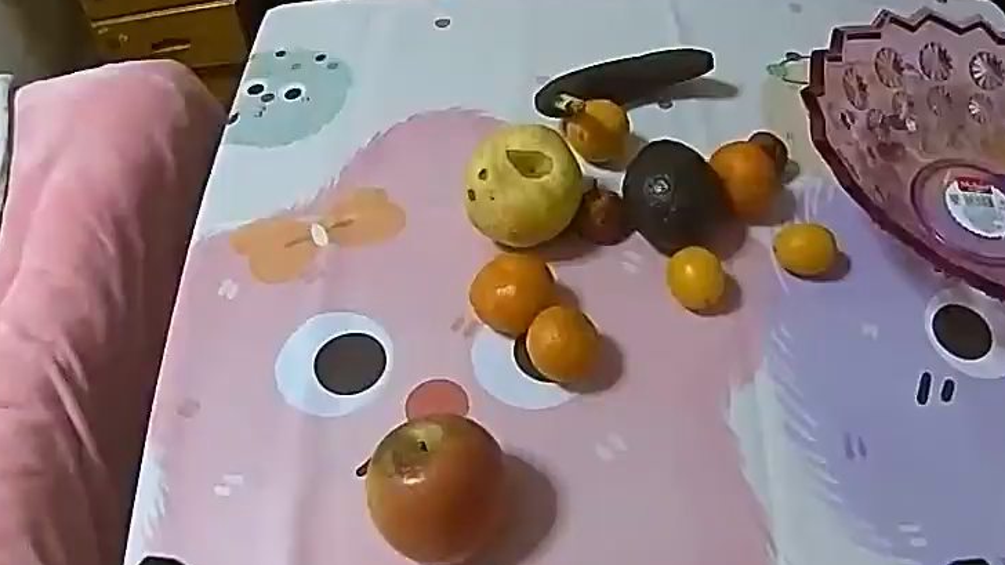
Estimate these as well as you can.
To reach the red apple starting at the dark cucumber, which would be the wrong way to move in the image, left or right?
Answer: right
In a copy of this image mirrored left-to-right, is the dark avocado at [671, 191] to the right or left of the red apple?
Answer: left
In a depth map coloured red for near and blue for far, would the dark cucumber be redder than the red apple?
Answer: no
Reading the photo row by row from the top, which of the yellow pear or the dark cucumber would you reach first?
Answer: the dark cucumber
